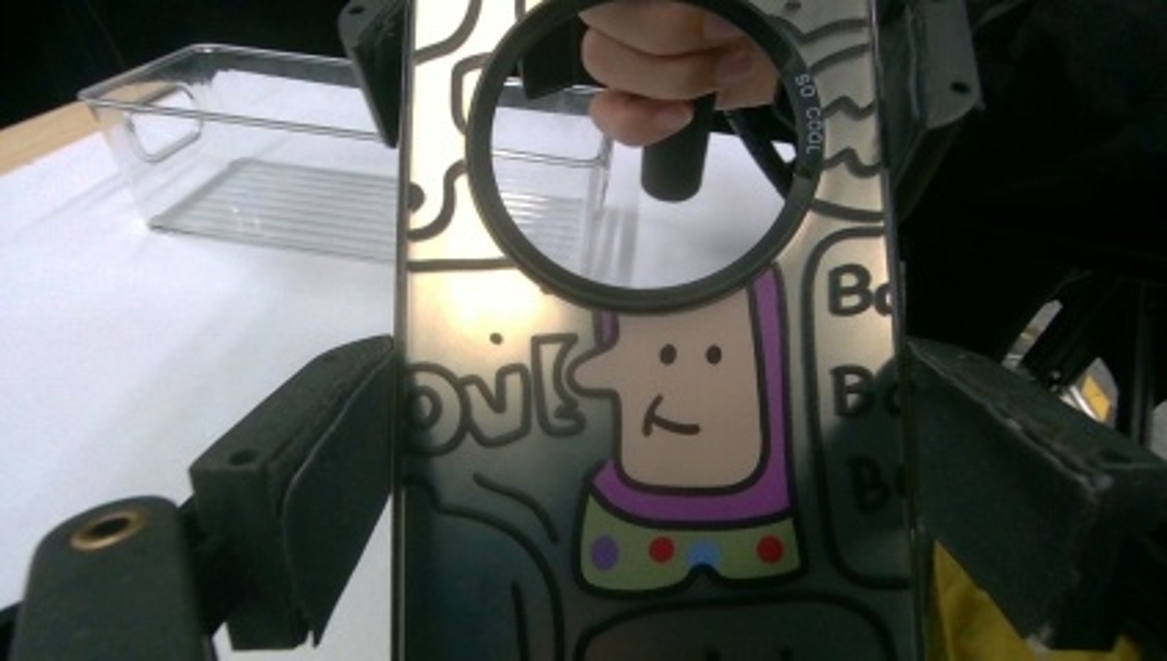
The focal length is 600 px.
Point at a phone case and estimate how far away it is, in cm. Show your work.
Location: (653, 494)
Opposite edges: (397, 330), (895, 330)
Size in the image = 895 - 397 = 498 px
True size ≈ 7.1 cm
Distance = focal length * true size / size in the image = 600 * 7.1 / 498 = 8.6 cm
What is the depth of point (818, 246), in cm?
8.6
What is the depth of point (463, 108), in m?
0.09
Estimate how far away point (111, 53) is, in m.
1.12
